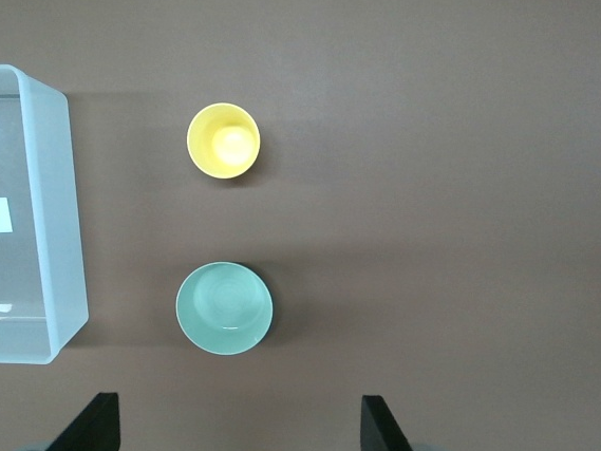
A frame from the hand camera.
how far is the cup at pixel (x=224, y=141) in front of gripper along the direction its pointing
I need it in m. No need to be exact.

0.36

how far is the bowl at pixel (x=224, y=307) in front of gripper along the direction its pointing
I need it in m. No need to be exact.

0.38

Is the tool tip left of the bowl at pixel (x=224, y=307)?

No.

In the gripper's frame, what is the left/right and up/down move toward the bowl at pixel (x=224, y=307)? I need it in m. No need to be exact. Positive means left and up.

[0.05, -0.05]

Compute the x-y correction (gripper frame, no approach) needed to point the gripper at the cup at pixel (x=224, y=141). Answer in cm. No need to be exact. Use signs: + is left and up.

[4, 16]

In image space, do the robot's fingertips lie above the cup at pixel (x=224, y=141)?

No.

